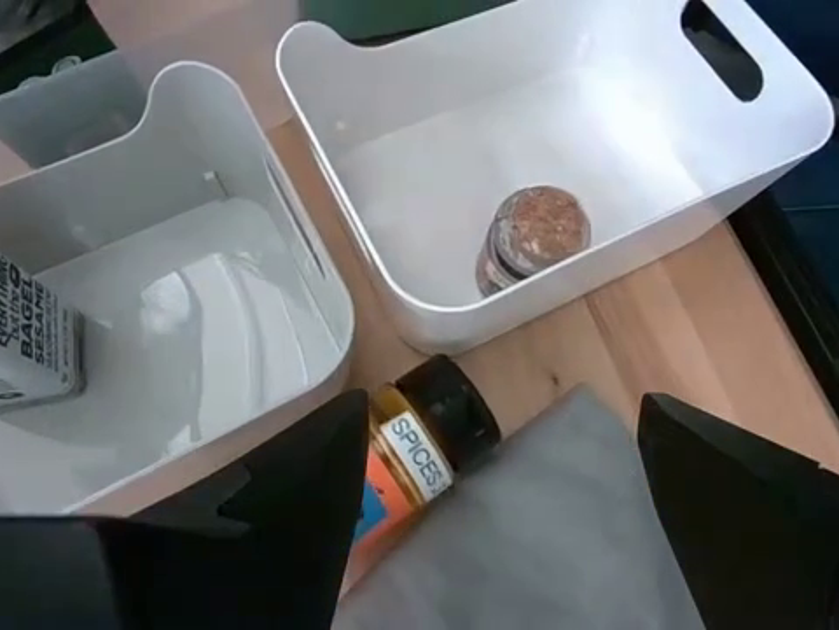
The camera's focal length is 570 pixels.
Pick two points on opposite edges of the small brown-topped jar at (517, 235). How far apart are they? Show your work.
Actual span ≈ 4.9 cm
Edge pixels: (479, 254), (580, 206)
Span in pixels = √((580 - 479)² + (254 - 206)²) = 112 px
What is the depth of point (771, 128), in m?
0.25
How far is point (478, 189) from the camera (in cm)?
29.7
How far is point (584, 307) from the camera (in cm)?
27.8
